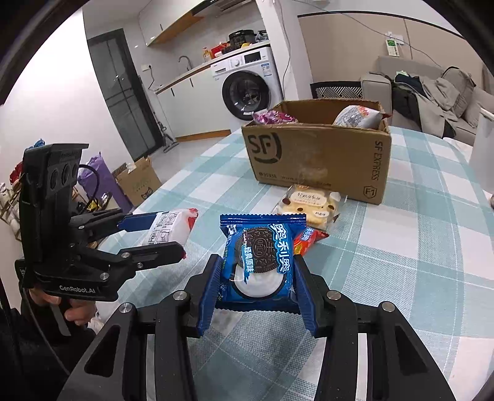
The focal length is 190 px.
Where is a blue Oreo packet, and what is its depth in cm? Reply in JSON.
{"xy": [258, 258], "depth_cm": 10.8}
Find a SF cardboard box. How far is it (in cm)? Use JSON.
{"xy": [312, 152], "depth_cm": 21.7}
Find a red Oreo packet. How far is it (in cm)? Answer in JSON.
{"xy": [309, 236], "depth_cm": 17.4}
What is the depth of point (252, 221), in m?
0.131
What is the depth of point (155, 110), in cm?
204.8
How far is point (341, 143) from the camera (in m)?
0.186
